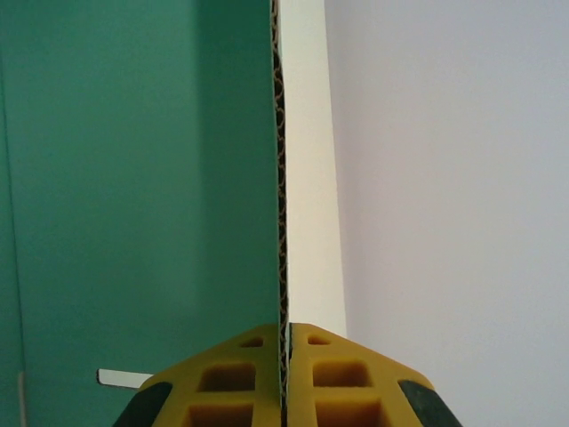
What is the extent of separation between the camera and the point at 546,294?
0.411 m

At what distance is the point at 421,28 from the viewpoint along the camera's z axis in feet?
1.451

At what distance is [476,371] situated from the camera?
0.441m

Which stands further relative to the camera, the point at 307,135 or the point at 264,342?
the point at 307,135

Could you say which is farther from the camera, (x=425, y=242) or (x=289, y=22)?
(x=425, y=242)

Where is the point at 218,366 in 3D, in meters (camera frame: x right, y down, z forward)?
(-0.014, 0.032, 0.071)

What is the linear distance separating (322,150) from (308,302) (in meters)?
0.180

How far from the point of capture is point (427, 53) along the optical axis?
0.446 metres

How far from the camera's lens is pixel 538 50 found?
15.81 inches

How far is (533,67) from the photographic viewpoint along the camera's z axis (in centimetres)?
40.6

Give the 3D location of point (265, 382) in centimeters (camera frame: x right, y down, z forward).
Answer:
(-0.4, 3.2, 6.4)

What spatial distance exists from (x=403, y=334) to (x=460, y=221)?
171 millimetres

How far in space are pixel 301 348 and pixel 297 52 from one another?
1.110 ft

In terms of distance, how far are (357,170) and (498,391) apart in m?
0.335

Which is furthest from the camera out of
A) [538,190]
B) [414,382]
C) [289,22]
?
[538,190]

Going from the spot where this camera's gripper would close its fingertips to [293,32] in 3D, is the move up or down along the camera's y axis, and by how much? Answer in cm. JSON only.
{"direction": "up", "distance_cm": 21.7}

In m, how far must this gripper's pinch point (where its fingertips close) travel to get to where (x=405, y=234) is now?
0.412

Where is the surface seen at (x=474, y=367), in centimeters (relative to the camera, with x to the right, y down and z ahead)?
(24.2, 20.0, 44.3)

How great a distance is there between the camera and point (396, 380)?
0.209 ft

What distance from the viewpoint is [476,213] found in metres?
0.439

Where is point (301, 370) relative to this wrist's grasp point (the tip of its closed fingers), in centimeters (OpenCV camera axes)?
(0.2, -0.5, -2.6)

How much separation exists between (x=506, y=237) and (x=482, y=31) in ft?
0.833

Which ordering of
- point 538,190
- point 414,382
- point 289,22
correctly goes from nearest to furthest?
point 414,382 → point 289,22 → point 538,190

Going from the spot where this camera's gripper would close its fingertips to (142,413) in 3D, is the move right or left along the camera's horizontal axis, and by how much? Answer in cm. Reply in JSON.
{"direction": "left", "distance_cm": 2.4}

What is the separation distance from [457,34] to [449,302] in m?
0.341

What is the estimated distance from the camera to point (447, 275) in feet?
1.487

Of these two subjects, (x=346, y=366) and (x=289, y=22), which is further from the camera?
(x=289, y=22)
